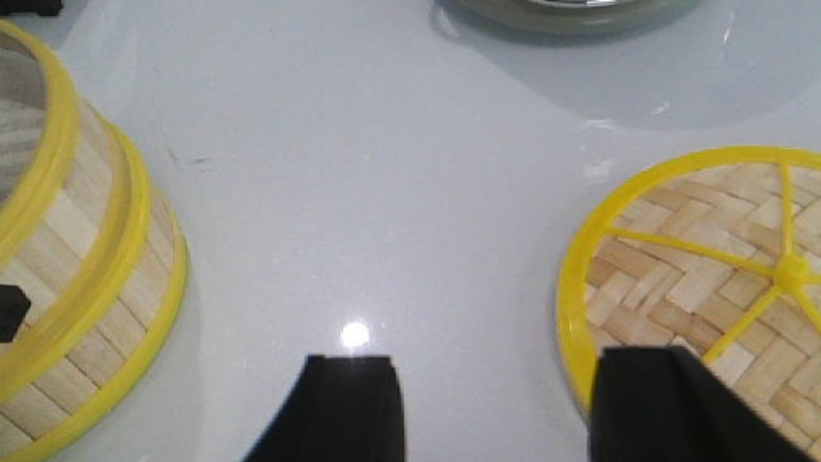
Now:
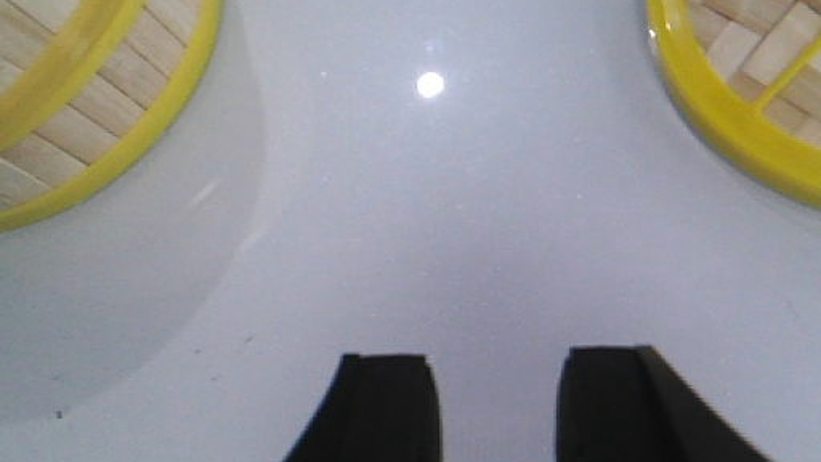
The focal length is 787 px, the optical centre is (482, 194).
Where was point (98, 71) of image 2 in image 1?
[66, 354]
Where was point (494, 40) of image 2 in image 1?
[425, 341]
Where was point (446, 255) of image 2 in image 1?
out of view
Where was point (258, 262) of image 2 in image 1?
out of view
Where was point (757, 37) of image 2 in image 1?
hidden
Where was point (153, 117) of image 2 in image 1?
[104, 395]
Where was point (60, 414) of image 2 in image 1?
out of view
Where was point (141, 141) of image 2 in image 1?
[87, 419]
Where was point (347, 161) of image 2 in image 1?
hidden
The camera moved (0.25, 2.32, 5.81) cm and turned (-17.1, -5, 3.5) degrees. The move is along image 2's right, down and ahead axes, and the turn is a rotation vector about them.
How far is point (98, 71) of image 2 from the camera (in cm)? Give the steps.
Same point in image 1: (66, 354)
Lens distortion: small
With the camera's turn undone = (66, 354) rotated by (17.1, 5, -3.5) degrees = (160, 137)
Disparity in y = 137 − 71 = 66 px
Pixels from centre = 137 − 194 = -57 px
Depth = (focal length × move down − pixels from centre × move ahead) ÷ disparity = (787 × 2.32 − (-57) × 5.81) ÷ 66 = (1825.84 − (-331.17)) ÷ 66 = 2157.01 ÷ 66 = 32.7 cm
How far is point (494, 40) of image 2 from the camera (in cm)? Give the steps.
Same point in image 1: (425, 341)
Lens distortion: small
With the camera's turn undone = (425, 341) rotated by (17.1, 5, -3.5) degrees = (496, 105)
Disparity in y = 105 − 40 = 65 px
Pixels from centre = 105 − 194 = -89 px
Depth = (focal length × move down − pixels from centre × move ahead) ÷ disparity = (787 × 2.32 − (-89) × 5.81) ÷ 65 = (1825.84 − (-517.09)) ÷ 65 = 2342.93 ÷ 65 = 36.0 cm
